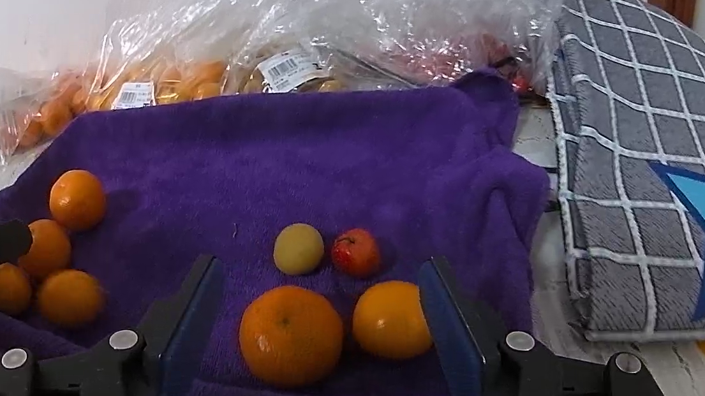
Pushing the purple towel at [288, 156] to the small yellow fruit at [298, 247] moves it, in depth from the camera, closer
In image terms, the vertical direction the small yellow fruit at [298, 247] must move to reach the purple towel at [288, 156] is up.
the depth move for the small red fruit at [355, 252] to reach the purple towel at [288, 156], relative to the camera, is farther
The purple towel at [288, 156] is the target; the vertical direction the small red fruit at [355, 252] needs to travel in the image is up.
